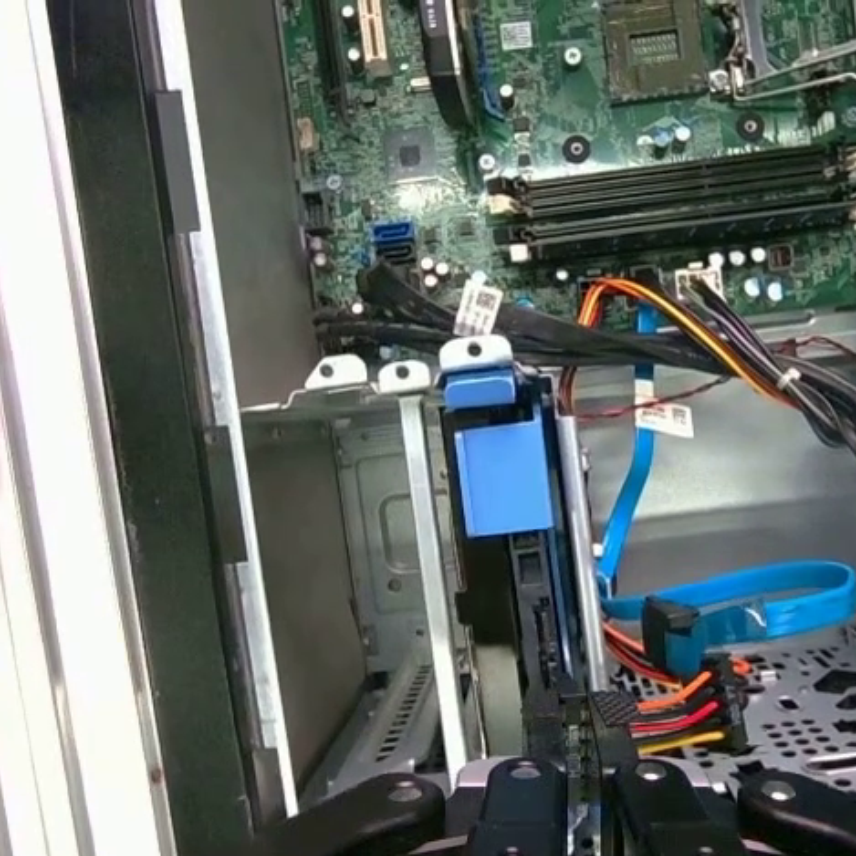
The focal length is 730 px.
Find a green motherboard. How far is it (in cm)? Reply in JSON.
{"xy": [599, 132], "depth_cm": 31.0}
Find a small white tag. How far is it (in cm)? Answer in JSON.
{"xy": [661, 418], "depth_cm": 27.0}
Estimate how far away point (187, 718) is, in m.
0.163
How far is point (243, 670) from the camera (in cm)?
16.7
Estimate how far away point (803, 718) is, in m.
0.261
